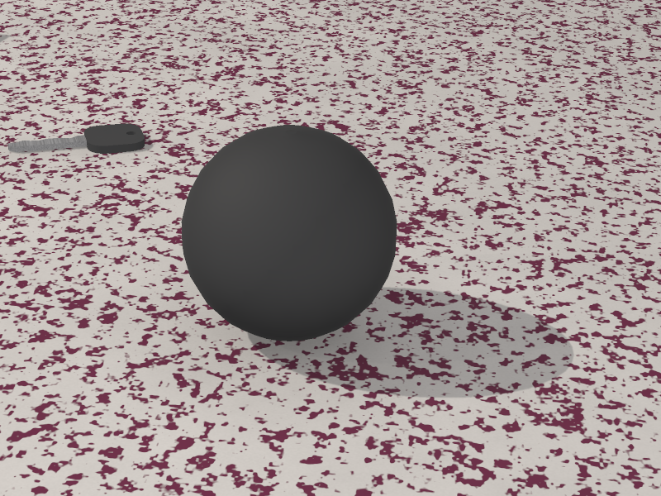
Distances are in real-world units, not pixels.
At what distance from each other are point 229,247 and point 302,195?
0.026 meters

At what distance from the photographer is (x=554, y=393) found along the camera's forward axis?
0.405m

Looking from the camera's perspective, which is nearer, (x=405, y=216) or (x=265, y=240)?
(x=265, y=240)

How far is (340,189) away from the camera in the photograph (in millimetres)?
395

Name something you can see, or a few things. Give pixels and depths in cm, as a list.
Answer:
- key (92,140): 56.8 cm

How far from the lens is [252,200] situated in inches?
15.41

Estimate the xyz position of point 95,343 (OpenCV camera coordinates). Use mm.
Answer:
(-73, 30, 424)

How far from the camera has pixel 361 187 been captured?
40.1cm

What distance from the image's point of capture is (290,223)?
38.9 cm

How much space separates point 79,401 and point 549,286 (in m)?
0.168

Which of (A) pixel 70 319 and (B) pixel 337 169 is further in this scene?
(A) pixel 70 319

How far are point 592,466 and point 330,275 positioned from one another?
0.299ft

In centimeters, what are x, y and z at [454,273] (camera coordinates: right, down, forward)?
(4.3, 0.9, 47.4)

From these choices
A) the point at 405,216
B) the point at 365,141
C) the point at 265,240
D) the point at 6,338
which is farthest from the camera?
the point at 365,141

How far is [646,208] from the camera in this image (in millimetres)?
528

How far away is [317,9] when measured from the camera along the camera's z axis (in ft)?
2.500

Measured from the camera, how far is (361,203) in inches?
15.67

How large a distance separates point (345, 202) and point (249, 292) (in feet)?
0.125
